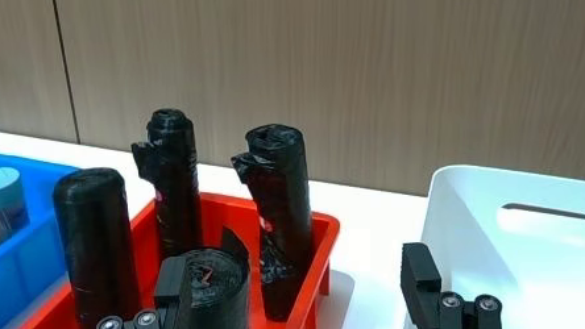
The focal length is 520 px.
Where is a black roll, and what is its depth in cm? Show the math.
Location: (91, 204)
Endpoints: (69, 279), (134, 269)
Apparent size = √((134 − 69)² + (279 − 269)²) = 66 px
True size ≈ 4.2 cm
Distance = focal length × true size / apparent size = 520 × 4.2 / 66 = 33.1 cm
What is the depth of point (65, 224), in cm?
32.9
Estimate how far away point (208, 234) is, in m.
0.500
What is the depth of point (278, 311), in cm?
42.6
